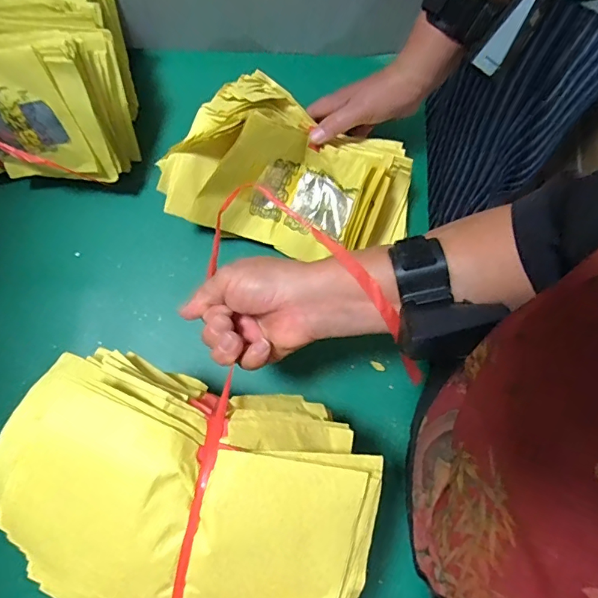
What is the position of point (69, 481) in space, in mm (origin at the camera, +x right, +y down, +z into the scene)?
(-135, 107, 267)

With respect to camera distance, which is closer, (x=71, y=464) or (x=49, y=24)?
(x=71, y=464)

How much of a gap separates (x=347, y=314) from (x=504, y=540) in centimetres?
16.5

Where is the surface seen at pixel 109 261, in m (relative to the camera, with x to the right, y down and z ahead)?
(-0.219, -0.044, 0.529)

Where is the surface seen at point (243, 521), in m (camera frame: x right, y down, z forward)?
(-0.033, 0.132, 0.271)

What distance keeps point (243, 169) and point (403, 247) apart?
19.5cm

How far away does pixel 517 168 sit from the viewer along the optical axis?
0.93m

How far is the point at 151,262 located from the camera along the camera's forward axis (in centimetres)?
52.5

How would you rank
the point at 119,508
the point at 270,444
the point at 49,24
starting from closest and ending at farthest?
the point at 119,508, the point at 270,444, the point at 49,24

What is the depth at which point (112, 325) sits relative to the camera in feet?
1.67

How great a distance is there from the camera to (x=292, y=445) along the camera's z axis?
0.31 m

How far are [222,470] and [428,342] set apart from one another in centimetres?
14.7

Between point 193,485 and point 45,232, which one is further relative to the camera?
point 45,232

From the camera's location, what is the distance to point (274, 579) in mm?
283

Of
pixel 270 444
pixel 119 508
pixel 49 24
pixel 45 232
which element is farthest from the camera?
pixel 45 232

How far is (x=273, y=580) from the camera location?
0.28 m

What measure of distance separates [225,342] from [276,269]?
2.59 inches

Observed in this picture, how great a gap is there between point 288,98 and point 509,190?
69.8 centimetres

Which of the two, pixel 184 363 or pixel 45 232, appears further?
pixel 45 232

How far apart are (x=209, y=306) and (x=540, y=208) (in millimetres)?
239

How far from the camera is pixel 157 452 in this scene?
26.8cm

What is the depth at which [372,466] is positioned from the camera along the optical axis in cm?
30.6

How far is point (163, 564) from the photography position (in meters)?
0.28
